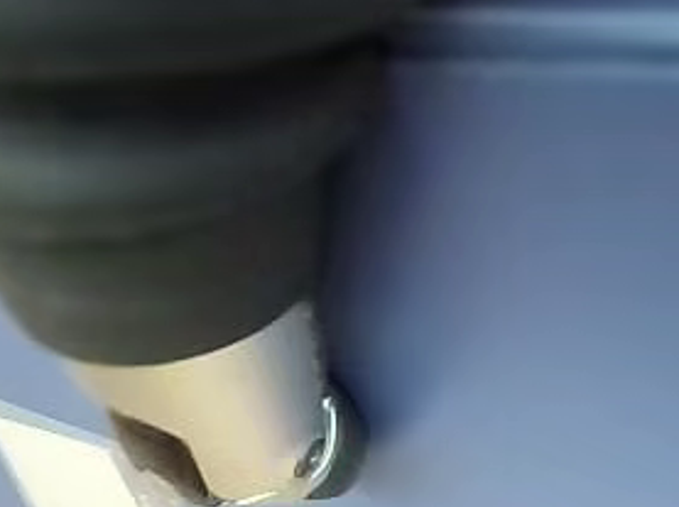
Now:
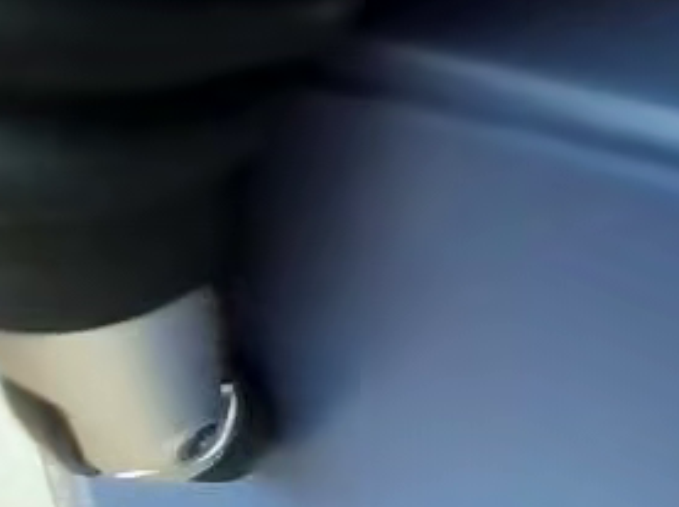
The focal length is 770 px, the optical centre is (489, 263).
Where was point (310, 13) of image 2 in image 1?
on the gripper
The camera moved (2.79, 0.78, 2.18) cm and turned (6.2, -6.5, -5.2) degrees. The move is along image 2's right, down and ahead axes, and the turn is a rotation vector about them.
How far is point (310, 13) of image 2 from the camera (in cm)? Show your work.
Same point in image 1: it moves with the camera, so can't triangulate
Estimated depth ≈ 6.3 cm
